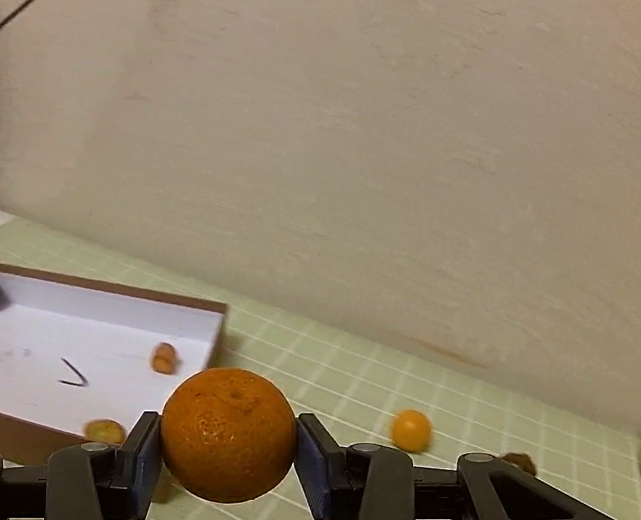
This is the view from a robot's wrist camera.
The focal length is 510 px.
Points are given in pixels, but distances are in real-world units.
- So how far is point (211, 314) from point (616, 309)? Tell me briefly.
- Best guess: 40.9 cm.
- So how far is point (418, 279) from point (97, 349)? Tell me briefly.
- Best guess: 33.0 cm.
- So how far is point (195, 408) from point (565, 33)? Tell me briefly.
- Best guess: 46.8 cm.
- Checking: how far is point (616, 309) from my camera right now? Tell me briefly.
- It's 46.3 cm away.
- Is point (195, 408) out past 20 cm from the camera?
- no
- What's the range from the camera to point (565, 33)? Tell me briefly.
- Roughly 41.3 cm.
